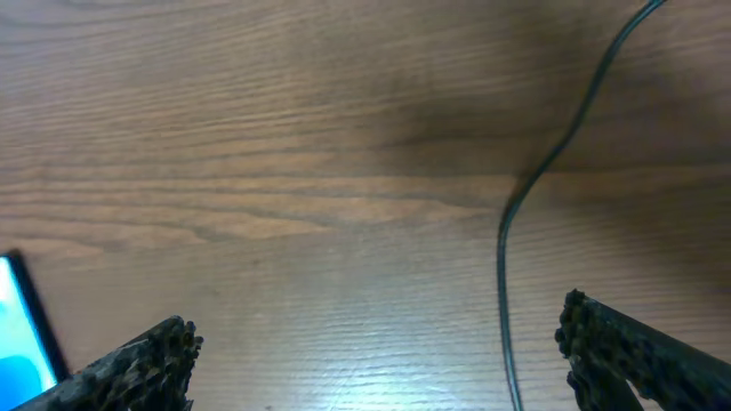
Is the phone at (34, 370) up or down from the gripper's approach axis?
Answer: down
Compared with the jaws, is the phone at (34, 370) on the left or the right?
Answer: left
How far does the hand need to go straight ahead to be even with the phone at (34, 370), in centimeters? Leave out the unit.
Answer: 12.1
